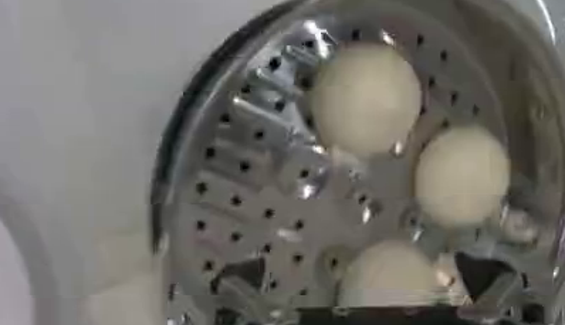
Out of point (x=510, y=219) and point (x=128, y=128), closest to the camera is point (x=510, y=219).
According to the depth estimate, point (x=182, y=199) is 11.8 inches from the camera.
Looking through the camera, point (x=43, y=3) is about 15.4 inches away.
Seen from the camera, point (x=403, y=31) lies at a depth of 12.8 inches.
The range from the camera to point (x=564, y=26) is 21.6 inches.
